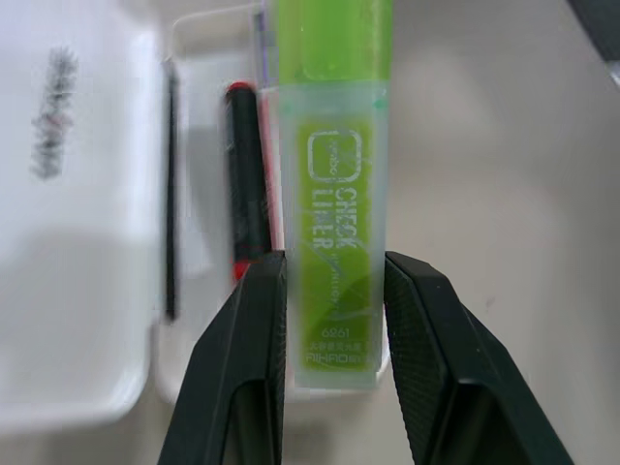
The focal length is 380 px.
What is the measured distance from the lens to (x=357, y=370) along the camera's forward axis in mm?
102

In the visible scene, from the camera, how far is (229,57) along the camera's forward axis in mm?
217

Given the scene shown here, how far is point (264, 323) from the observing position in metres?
0.067

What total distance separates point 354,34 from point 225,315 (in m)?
0.063

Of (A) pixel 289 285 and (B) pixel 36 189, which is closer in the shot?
(A) pixel 289 285

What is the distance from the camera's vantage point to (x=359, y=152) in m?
0.083

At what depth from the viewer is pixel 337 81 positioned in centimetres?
8.1

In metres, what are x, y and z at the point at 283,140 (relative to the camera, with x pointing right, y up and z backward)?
(-0.006, 0.021, -0.088)

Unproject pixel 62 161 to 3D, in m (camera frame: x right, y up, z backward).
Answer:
(-0.092, 0.027, -0.140)

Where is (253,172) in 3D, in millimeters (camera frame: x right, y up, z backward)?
(-24, 26, -167)

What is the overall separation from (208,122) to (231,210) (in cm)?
6.4

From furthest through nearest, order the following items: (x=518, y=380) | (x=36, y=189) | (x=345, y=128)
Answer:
(x=36, y=189), (x=345, y=128), (x=518, y=380)

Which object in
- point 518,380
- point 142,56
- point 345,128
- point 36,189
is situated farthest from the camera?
point 142,56

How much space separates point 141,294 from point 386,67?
0.440ft

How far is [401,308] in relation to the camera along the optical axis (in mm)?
81

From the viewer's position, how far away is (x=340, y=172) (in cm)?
8.4

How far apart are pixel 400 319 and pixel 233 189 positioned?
10.6 centimetres

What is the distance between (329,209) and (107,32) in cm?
16.0

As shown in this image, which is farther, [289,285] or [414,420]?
[289,285]

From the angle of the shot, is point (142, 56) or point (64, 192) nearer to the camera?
point (64, 192)

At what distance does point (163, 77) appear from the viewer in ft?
0.688

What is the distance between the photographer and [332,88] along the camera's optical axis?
0.266 feet

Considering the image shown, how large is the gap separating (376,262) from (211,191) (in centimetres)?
11.7
